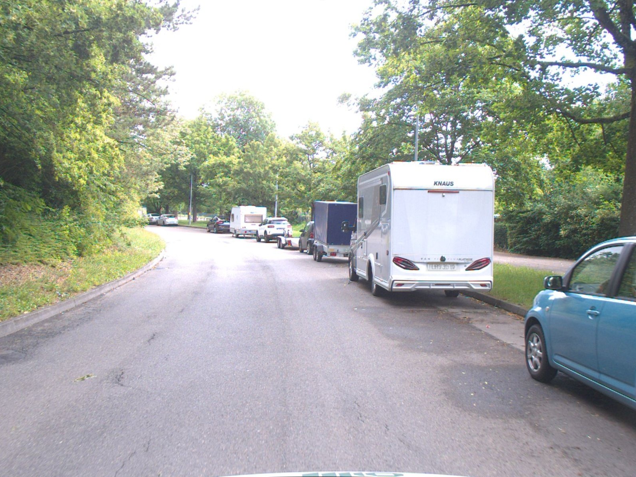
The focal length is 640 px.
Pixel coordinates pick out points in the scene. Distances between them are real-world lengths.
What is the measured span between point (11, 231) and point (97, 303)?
2.74 meters

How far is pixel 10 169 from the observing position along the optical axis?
17.8 meters

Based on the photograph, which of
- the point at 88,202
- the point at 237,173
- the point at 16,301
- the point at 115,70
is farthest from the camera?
the point at 237,173

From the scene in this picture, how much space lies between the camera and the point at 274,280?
58.5ft

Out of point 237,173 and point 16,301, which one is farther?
point 237,173

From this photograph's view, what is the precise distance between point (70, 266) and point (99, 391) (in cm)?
1117

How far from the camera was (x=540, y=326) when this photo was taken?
6.84 meters

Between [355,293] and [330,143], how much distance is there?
35.2 metres

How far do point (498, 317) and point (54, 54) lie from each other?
8281 mm

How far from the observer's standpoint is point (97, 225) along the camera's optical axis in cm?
2092

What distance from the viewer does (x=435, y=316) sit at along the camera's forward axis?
451 inches

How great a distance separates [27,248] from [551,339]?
11917 mm

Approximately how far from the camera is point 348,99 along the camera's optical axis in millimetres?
24940

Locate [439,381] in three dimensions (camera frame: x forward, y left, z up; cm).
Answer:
(654, -124, -138)

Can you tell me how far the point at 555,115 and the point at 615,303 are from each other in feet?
48.3

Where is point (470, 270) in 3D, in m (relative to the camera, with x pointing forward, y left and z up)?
(12.92, -3.07, -0.62)

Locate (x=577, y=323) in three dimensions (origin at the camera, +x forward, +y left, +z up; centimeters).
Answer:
(592, -240, -75)

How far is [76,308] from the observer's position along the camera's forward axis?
1214 centimetres

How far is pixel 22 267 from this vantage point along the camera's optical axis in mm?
13960

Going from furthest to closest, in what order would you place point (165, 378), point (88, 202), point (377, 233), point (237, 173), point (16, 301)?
point (237, 173)
point (88, 202)
point (377, 233)
point (16, 301)
point (165, 378)

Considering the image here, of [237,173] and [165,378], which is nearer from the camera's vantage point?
[165,378]

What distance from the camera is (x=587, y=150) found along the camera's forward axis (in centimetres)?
1708

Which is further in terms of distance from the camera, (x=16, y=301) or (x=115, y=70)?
(x=115, y=70)
